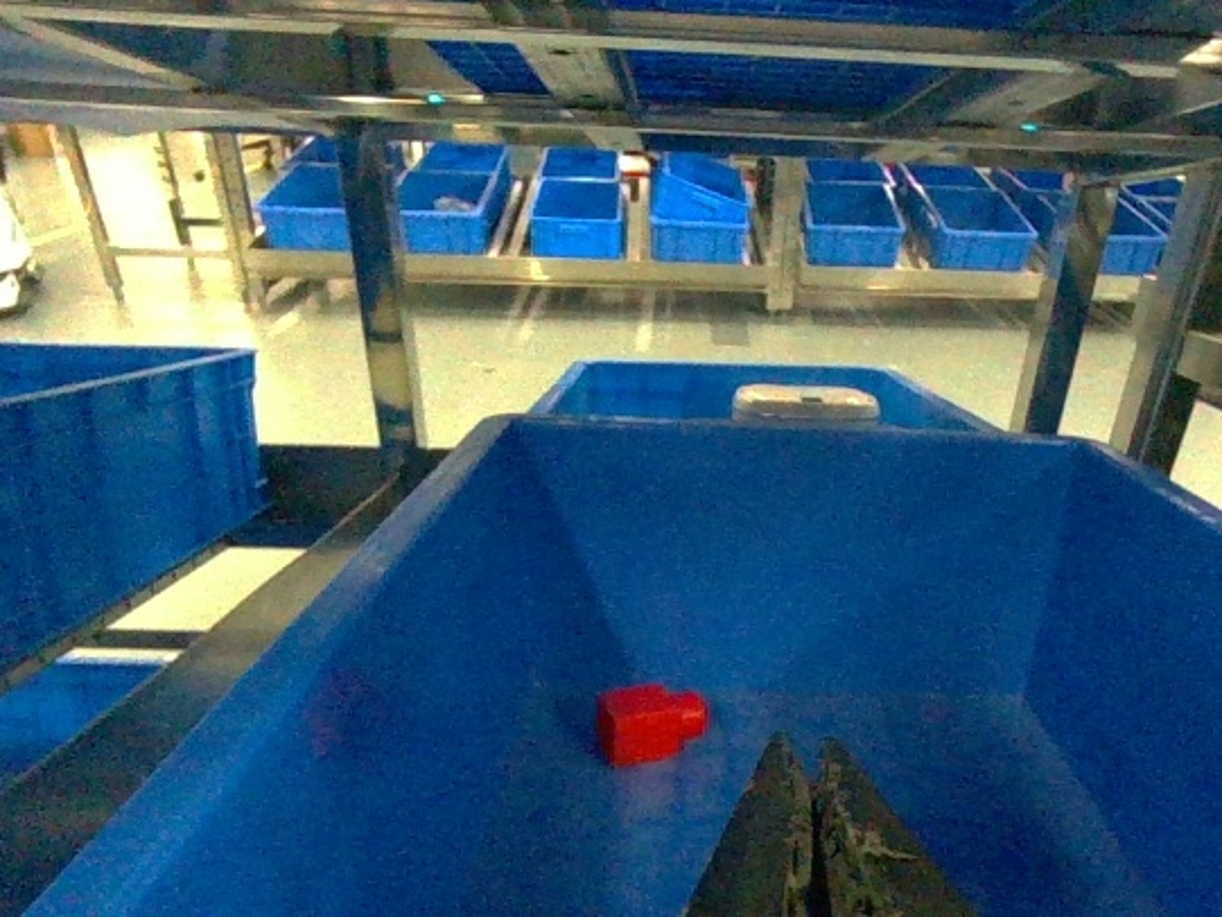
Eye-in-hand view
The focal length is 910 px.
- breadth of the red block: 4.2 cm
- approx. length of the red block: 6.3 cm
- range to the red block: 48.7 cm
